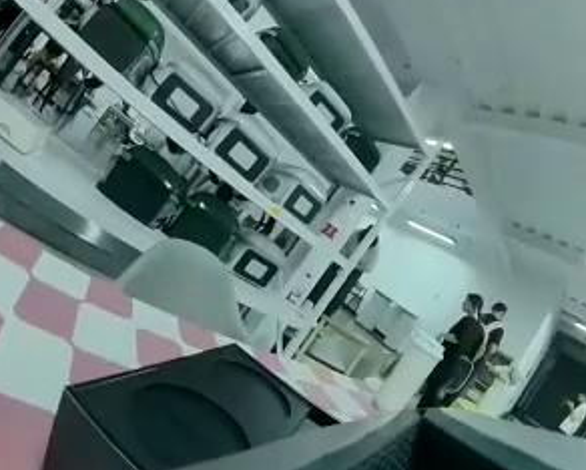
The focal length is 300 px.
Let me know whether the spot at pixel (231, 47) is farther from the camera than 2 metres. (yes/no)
No.

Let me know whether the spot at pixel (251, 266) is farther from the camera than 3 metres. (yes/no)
No.

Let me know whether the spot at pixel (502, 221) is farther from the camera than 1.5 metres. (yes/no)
Yes.

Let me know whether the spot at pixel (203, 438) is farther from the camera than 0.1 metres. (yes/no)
Yes.

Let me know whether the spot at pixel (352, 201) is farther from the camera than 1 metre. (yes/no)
Yes.

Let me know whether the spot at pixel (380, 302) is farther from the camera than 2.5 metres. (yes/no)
Yes.

